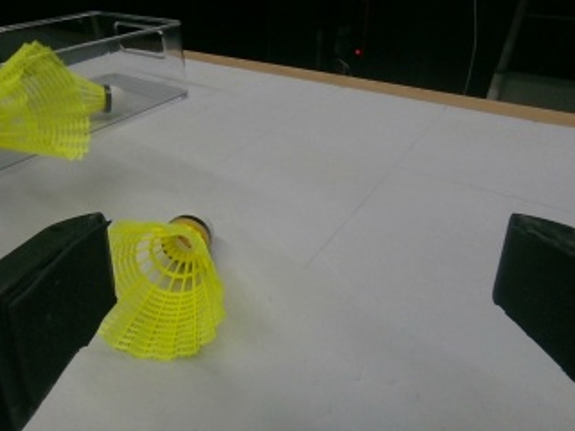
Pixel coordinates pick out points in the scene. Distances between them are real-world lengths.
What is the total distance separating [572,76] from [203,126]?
1.335m

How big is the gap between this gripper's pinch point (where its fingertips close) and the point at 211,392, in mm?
86

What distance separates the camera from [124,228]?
166 mm

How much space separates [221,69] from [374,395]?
0.467 metres

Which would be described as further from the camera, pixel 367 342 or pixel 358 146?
pixel 358 146

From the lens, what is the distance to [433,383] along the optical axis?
0.161 meters

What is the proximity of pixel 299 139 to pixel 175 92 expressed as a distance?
16.5 cm

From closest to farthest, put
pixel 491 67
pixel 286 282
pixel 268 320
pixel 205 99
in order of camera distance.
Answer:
pixel 268 320 < pixel 286 282 < pixel 205 99 < pixel 491 67

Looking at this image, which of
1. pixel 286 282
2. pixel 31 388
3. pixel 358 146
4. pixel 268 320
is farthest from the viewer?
pixel 358 146

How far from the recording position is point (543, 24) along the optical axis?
3.996ft

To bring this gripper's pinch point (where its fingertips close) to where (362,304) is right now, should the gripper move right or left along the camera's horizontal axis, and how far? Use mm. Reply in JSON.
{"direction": "right", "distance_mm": 33}

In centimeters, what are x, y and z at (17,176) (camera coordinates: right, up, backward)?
(-21.1, 3.0, -29.3)

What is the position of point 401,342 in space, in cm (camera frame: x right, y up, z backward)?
(5.1, -5.7, -17.7)

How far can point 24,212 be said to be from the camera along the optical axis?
255mm

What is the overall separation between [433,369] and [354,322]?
0.125 ft

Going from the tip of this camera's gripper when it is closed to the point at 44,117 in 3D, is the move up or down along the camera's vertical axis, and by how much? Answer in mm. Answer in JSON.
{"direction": "up", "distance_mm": 59}

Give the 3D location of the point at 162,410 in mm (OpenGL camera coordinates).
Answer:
(-49, -76, -150)

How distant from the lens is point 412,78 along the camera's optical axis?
1.568 m

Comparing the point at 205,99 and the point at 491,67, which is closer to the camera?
the point at 205,99

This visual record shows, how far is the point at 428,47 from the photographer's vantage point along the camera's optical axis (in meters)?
1.473

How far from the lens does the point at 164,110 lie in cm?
39.9

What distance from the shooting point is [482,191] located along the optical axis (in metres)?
0.277

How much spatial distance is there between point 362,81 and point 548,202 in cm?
26.9

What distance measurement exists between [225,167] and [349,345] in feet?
0.579

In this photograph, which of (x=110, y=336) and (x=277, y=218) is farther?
(x=277, y=218)

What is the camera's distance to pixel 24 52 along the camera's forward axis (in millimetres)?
195

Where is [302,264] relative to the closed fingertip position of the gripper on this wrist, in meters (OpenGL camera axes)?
(0.004, -0.021, -0.104)
